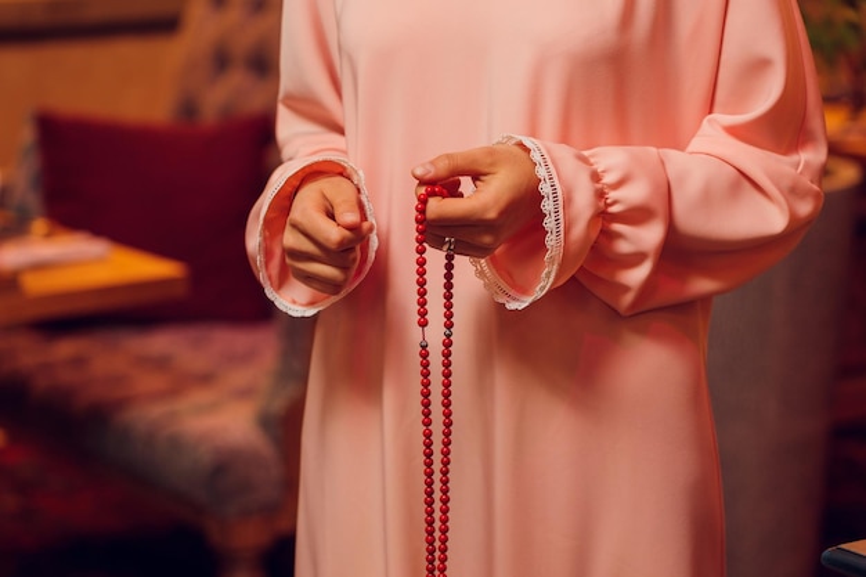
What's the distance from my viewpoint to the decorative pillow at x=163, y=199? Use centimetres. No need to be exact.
396 cm
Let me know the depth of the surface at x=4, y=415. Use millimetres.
3764 mm
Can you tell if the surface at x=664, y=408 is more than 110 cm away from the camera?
Yes
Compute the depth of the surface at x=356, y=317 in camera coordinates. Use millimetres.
2014 mm
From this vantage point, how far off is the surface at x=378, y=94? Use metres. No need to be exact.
1.97 m
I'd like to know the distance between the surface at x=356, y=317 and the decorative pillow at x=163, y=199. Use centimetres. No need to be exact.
199 cm
